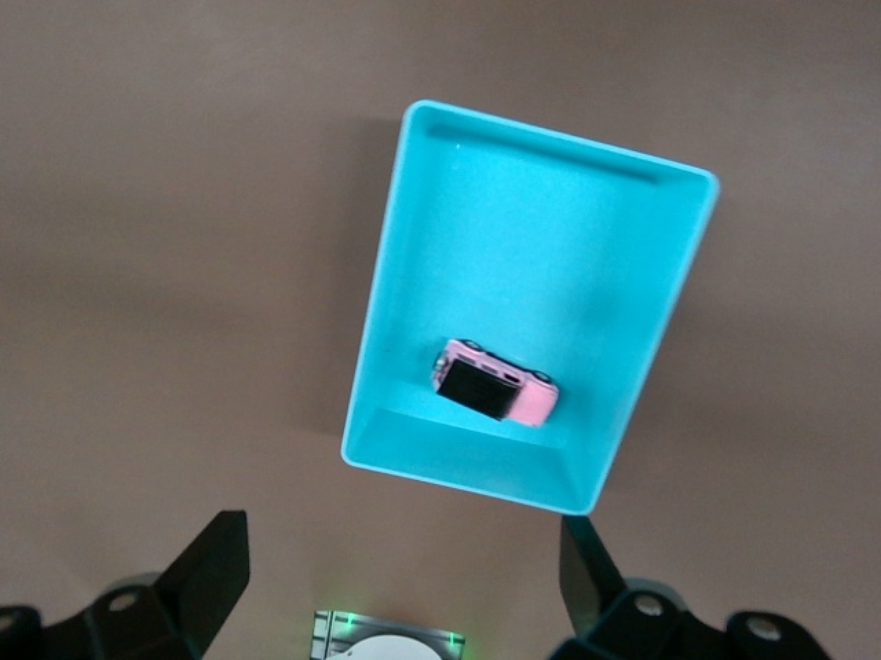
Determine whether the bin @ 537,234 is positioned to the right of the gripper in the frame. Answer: Yes.
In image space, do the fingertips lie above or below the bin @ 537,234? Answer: Below.
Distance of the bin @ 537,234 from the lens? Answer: 50.9 centimetres.
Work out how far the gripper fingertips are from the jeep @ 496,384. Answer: 34.4 centimetres.
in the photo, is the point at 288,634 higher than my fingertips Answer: No.
